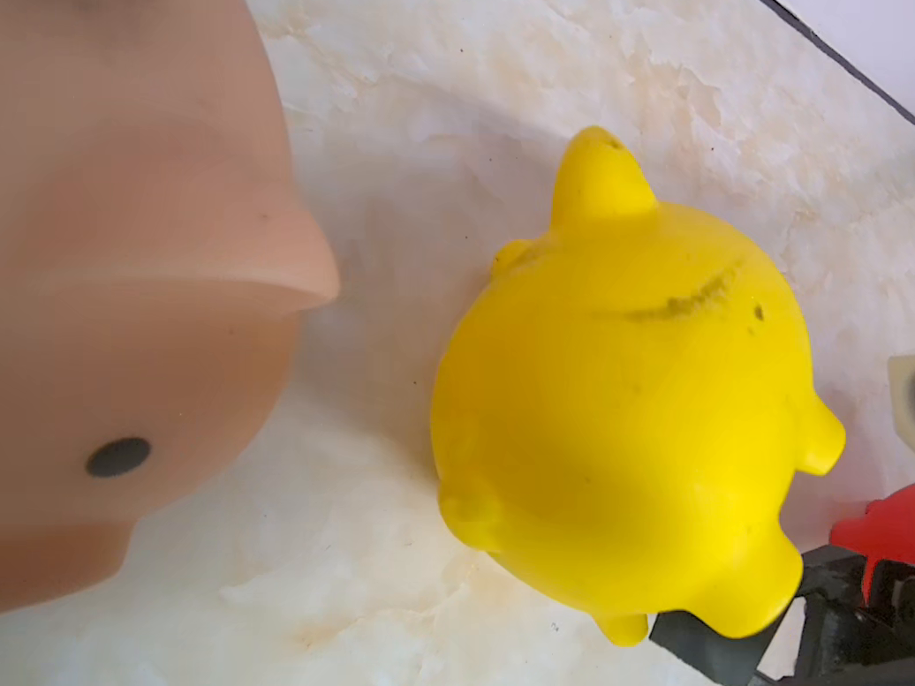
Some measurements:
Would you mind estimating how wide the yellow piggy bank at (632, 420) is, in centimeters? 8.4 centimeters
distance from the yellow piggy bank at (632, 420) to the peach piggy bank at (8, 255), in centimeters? 9.9 centimeters
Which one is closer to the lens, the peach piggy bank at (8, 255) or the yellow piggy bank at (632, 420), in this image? The peach piggy bank
